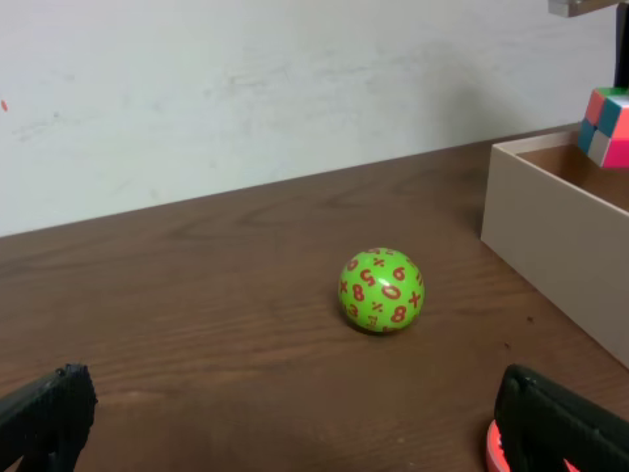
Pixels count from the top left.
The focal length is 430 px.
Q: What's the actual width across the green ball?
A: A gripper closing on the green ball needs an opening of about 2.5 inches.
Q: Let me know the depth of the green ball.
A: The green ball is at a depth of 12.2 inches.
